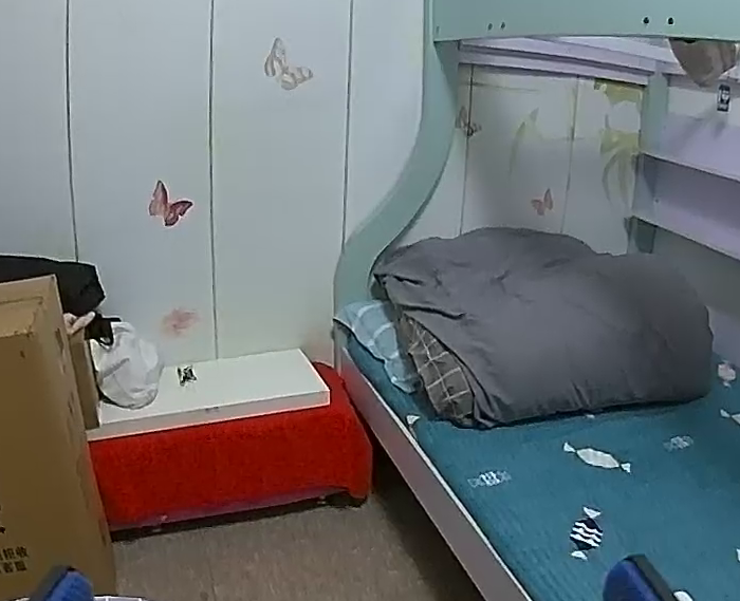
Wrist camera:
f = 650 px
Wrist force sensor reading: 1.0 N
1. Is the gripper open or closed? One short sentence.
The gripper is open.
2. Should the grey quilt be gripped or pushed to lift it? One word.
Gripped
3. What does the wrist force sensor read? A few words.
1.0 N
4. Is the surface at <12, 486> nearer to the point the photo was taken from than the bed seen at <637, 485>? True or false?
true
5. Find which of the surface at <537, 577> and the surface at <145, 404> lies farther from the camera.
the surface at <145, 404>
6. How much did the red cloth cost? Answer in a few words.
Can't tell from the photo.
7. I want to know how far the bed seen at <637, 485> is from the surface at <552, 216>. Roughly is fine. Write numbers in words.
one hundred twelve centimetres
